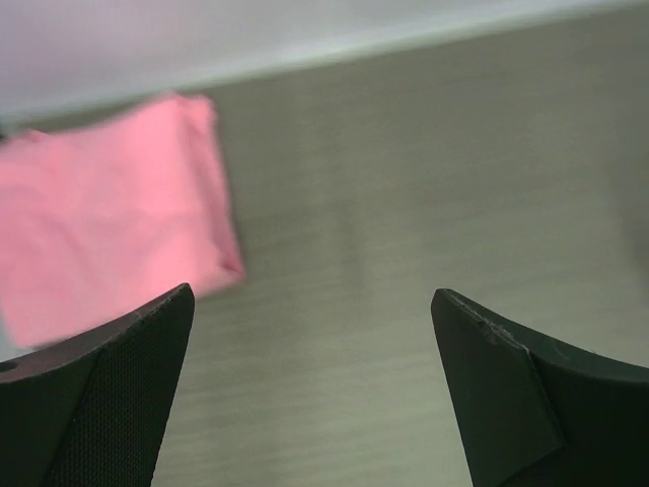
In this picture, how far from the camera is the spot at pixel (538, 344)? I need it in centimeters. 9.0 cm.
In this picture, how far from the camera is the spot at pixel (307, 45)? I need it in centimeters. 41.4 cm.
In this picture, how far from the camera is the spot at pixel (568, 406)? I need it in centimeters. 7.1 cm.
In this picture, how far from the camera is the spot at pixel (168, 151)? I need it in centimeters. 40.2 cm.
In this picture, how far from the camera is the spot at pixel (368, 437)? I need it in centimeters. 38.9 cm.
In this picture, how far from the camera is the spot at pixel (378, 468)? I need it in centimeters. 38.5 cm.
